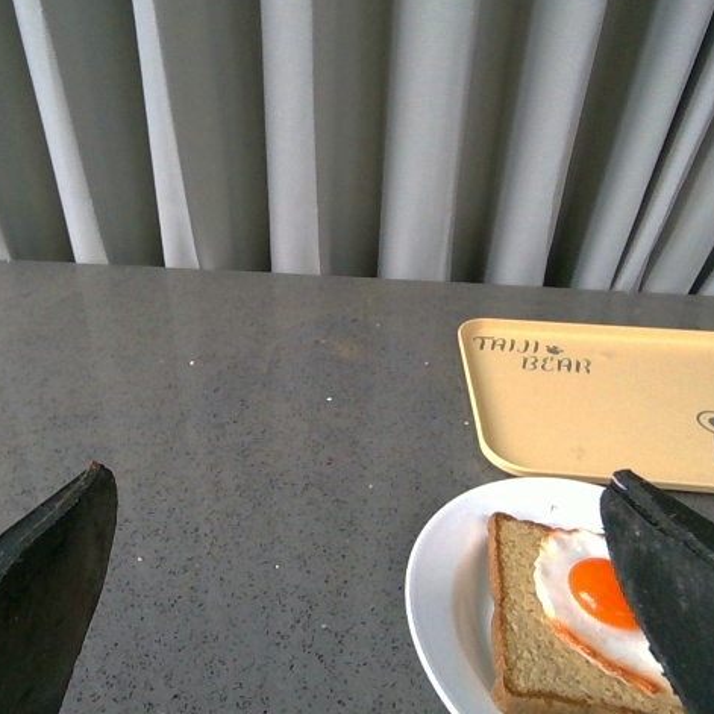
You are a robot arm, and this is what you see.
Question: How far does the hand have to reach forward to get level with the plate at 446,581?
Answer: 15.2 cm.

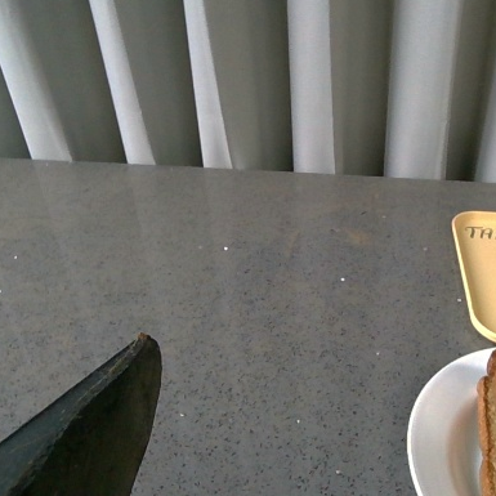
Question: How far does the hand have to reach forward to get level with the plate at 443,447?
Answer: 14.2 cm.

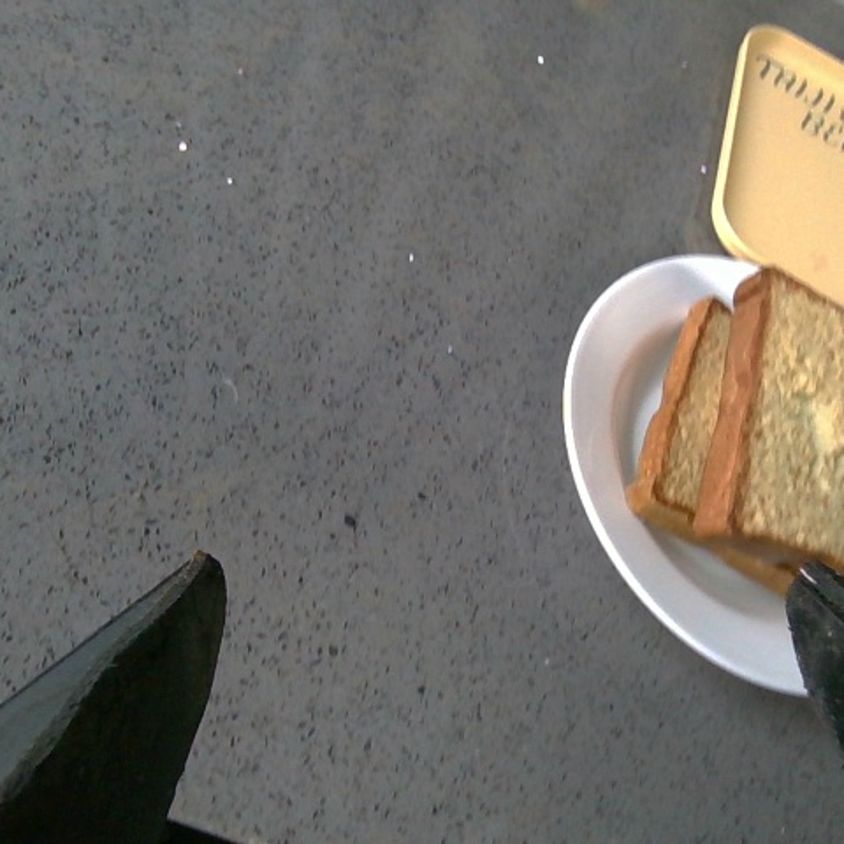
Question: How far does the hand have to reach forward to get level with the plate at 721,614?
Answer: 12.1 cm.

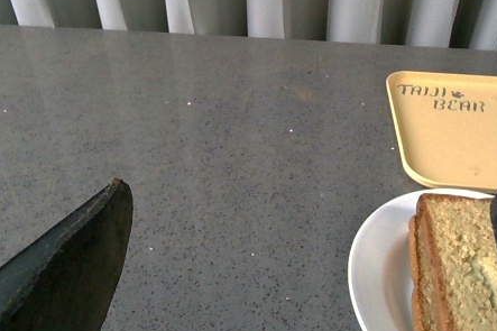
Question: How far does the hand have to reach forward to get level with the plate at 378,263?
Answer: 15.4 cm.

